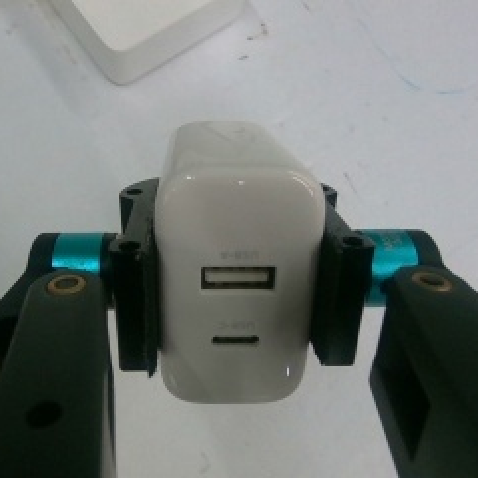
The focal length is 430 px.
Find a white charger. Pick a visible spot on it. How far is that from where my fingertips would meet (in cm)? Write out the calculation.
Where the fingertips would meet: at (222, 263), depth ≈ 11.2 cm
White charger: at (239, 196), depth ≈ 8.2 cm
Forward = object depth − fingertip depth = 8.2 − 11.2 = -3.0 cm
Right of the fingertips ≈ 0.1 cm
Down from the fingertips ≈ -1.5 cm
Total distance = √(forward² + right² + down²) = √((-3.0)² + 0.1² + (-1.5)²) = 3.4 cm
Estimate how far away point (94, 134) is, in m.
0.218
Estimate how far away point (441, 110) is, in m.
0.245
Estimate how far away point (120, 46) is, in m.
0.196
